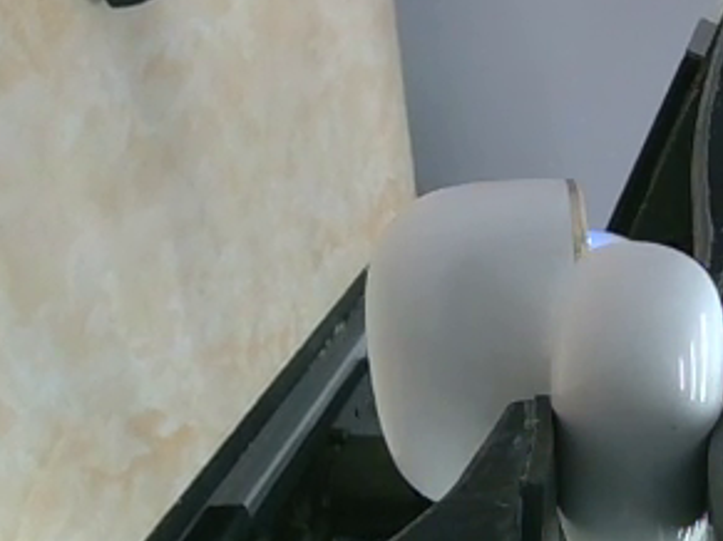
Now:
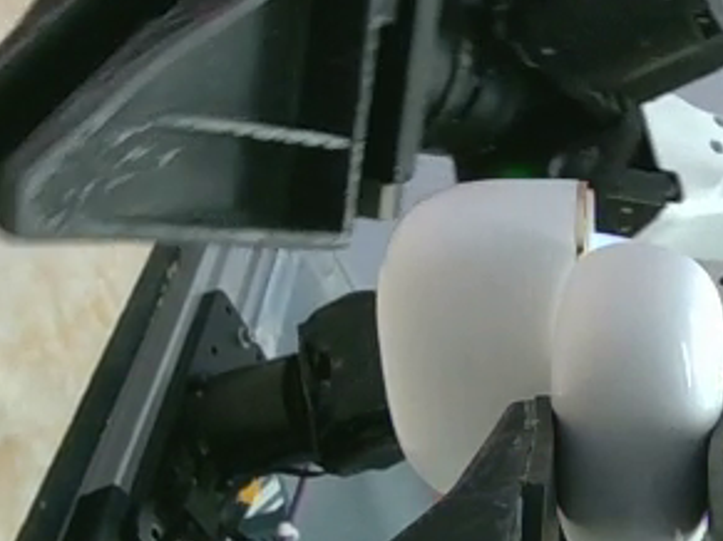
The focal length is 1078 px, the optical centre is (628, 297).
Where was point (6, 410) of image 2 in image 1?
[190, 401]
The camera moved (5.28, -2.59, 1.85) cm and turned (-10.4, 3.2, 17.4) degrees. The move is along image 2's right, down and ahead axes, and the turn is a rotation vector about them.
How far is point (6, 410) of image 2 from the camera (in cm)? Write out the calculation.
Same point in image 1: (190, 401)
Lens distortion: too large to triangulate
Depth ≈ 45.2 cm
